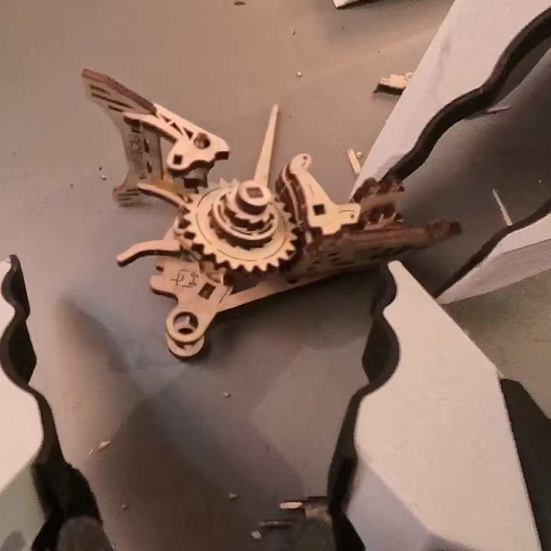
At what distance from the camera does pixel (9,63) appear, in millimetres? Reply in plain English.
Pixel (9,63) has a depth from the camera of 185 millimetres.
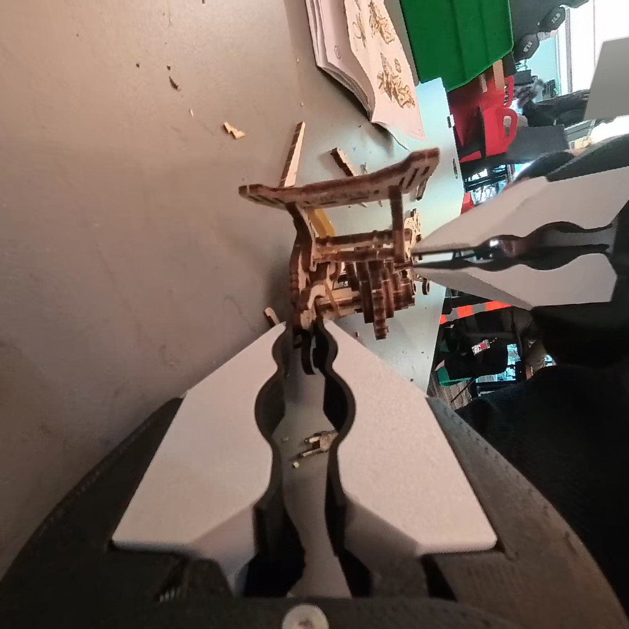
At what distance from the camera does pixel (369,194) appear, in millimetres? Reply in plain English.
Pixel (369,194) has a depth from the camera of 127 millimetres.
